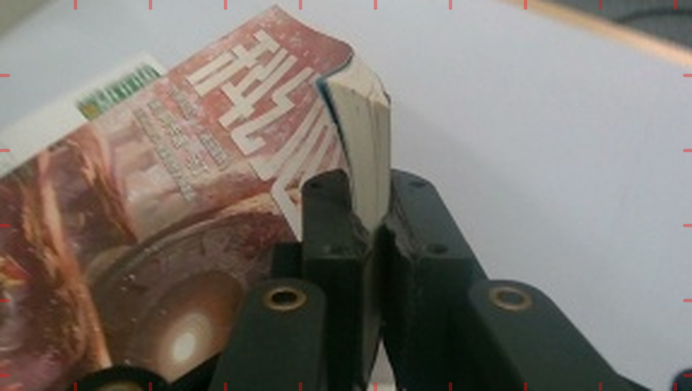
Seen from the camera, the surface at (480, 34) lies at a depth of 13 in.
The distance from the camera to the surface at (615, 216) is 10 in.
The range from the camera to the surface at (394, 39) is 13 in.
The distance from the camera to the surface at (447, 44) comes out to 13 in.
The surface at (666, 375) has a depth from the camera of 9 in.
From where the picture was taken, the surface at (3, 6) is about 13 in away.
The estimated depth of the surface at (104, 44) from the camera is 13 in.
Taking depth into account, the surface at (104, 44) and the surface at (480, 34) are 10 in apart.
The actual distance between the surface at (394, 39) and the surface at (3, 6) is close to 10 in.
